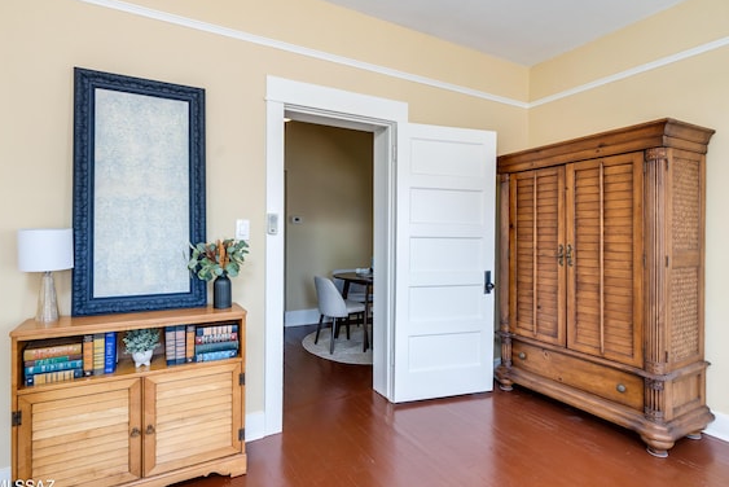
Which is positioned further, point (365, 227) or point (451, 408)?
point (365, 227)

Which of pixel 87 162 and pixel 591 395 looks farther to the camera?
pixel 591 395

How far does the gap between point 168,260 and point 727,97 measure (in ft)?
11.7

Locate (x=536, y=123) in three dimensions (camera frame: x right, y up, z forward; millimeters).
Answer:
(1646, 1149, 3824)

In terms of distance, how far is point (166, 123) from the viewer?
2187 mm

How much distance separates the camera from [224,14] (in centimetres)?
240

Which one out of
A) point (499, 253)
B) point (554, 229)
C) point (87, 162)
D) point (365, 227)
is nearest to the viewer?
point (87, 162)

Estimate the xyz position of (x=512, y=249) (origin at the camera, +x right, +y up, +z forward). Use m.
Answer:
(1.22, -0.05, 3.32)

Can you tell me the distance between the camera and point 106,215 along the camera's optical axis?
80.8 inches

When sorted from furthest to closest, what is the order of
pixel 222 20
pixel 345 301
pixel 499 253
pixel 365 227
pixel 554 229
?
pixel 365 227
pixel 345 301
pixel 499 253
pixel 554 229
pixel 222 20

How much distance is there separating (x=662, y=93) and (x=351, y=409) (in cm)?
321

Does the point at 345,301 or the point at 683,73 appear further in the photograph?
the point at 345,301

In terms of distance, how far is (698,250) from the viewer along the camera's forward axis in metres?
2.63

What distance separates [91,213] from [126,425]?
3.47ft

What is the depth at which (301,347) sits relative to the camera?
4531mm

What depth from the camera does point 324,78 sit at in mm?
2746

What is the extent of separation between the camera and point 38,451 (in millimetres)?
1709

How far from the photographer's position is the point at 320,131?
5.71 m

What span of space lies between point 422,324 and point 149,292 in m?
1.92

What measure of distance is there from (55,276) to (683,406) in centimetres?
367

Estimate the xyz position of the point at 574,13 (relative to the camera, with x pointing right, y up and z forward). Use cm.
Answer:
(152, 167, 289)

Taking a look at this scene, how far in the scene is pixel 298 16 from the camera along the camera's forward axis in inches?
104

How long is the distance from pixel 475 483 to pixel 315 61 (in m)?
2.73
